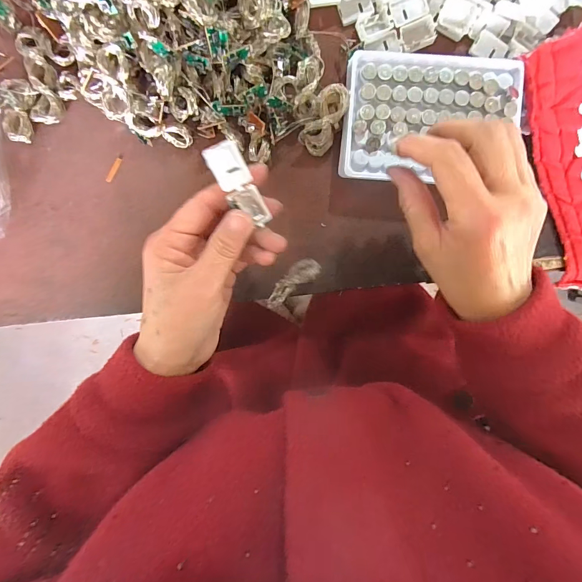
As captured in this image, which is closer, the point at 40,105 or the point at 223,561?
the point at 223,561

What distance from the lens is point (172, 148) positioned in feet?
0.952

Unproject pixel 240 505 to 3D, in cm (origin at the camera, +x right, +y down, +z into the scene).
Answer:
(-2.6, 10.8, 19.6)

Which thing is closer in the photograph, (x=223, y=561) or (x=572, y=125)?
(x=223, y=561)

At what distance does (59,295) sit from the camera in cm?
31.4

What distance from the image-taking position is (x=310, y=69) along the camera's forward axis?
0.829 ft

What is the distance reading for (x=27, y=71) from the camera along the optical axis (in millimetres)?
271

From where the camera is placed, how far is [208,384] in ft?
1.194

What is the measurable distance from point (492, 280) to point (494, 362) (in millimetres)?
70

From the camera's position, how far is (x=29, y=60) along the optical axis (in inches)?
10.55

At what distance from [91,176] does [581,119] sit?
0.410 metres

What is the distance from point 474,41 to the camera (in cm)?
26.3

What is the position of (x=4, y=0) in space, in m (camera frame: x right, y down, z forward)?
(-0.224, -0.227, 0.256)

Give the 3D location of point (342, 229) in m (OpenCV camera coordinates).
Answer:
(0.045, -0.054, 0.303)

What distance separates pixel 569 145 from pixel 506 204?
161mm

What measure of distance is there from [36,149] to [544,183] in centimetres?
42.8

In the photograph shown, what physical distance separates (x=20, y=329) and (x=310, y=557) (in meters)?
1.284

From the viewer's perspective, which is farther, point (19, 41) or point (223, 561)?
point (19, 41)

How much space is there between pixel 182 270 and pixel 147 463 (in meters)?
0.128

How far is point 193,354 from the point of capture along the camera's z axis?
0.248 meters

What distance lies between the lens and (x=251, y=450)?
21.4 cm

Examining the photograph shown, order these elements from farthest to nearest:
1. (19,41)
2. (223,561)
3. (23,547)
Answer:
(19,41) > (23,547) > (223,561)

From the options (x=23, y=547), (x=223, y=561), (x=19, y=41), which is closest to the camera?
(x=223, y=561)
